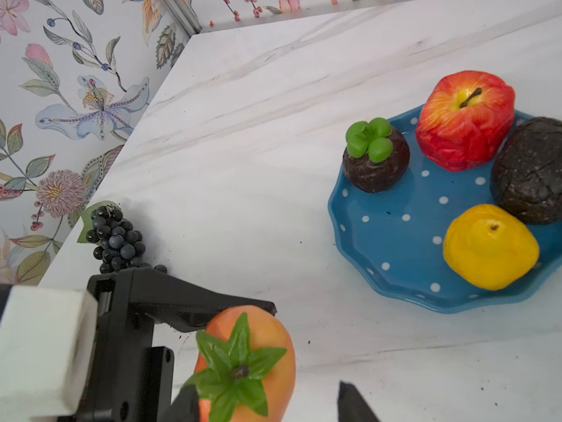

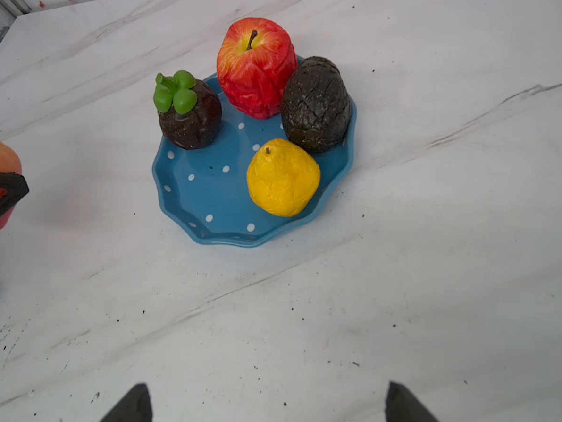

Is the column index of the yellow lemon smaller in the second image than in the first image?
yes
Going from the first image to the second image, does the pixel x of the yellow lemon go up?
no
